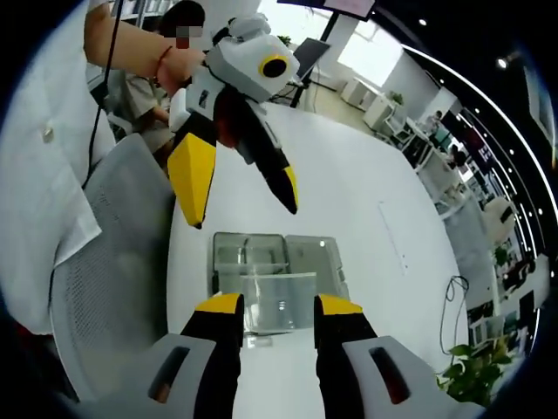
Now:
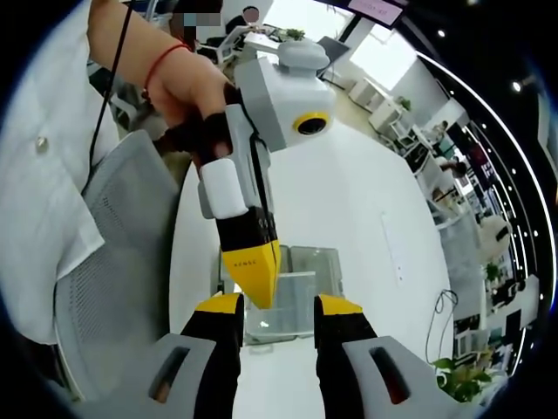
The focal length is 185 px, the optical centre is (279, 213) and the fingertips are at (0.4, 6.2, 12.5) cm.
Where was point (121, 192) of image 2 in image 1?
[119, 191]
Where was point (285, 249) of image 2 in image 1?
[279, 238]
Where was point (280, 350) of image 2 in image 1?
[280, 343]
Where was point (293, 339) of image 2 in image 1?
[293, 331]
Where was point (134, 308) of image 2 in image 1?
[130, 305]
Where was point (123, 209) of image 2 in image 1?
[120, 208]
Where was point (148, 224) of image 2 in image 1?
[145, 225]
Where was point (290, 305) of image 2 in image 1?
[290, 301]
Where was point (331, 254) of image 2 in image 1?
[329, 243]
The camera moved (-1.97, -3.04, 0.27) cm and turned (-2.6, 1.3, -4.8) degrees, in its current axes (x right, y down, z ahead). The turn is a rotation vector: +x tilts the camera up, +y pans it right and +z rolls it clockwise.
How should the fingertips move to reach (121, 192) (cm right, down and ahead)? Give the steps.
Same point in image 1: (119, 191)
Lens distortion: too large to triangulate
Depth by eye: about 17.6 cm
Right of the camera: about -20.9 cm
Down from the camera: about -2.8 cm
From the fingertips = (right, down, depth) - fingertips = (-20.9, -2.8, 17.6) - (0.4, 6.2, 12.5) = (-21.3, -9.0, 5.1) cm
Between the fingers? no
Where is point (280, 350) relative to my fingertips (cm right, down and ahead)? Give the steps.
Same point in image 1: (280, 343)
Lens distortion: too large to triangulate
Depth by eye: about 25.6 cm
Right of the camera: about 0.1 cm
Down from the camera: about 23.7 cm
From the fingertips = (right, down, depth) - fingertips = (0.1, 23.7, 25.6) - (0.4, 6.2, 12.5) = (-0.3, 17.5, 13.1) cm
Between the fingers? no
